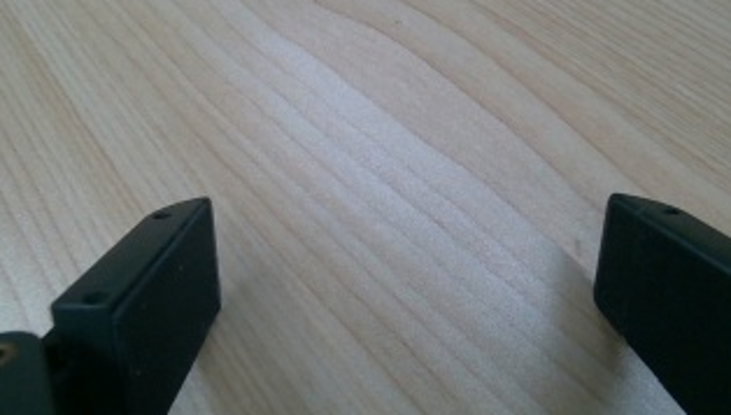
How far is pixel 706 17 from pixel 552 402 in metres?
0.119

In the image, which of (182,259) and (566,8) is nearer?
(182,259)

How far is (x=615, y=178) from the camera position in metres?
0.117

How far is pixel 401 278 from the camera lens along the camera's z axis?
0.347 feet

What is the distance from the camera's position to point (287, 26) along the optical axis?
139mm

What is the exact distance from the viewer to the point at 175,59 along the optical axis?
13.3 cm

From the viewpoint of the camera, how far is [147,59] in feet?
0.435

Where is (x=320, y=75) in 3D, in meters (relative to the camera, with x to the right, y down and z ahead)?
(-0.012, -0.034, 0.131)

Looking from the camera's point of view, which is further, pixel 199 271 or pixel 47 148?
pixel 47 148

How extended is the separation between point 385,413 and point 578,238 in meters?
0.055

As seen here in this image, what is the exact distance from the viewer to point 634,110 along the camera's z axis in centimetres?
12.6

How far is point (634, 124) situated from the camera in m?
0.124

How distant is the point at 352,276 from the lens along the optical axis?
0.106 meters

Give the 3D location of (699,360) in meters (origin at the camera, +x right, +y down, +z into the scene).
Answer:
(0.045, 0.020, 0.069)

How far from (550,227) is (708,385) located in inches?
1.90

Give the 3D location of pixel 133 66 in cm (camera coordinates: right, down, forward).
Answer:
(-6.1, -3.7, 13.2)

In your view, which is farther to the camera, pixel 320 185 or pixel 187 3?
pixel 187 3

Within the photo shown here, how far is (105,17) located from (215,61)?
0.123ft

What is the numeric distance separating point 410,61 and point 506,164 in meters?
0.038

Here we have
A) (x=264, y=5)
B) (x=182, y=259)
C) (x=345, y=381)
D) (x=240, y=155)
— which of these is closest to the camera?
(x=182, y=259)

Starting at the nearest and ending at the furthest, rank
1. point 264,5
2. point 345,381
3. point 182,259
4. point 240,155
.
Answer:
1. point 182,259
2. point 345,381
3. point 240,155
4. point 264,5

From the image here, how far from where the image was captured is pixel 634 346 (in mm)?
82
